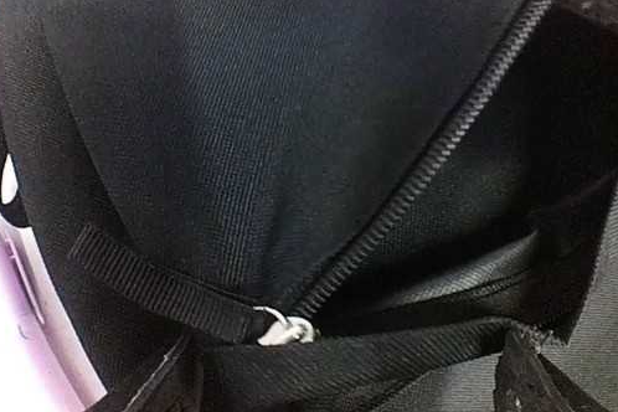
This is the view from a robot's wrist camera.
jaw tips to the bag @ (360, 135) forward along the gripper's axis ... 0.04 meters
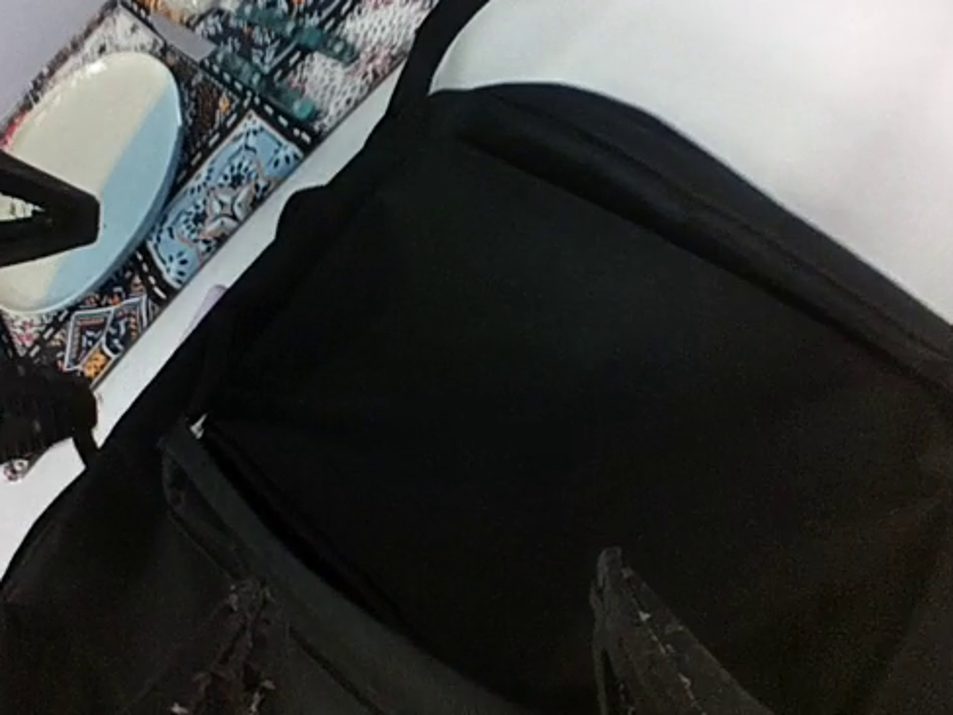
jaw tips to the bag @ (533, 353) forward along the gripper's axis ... 0.19 meters
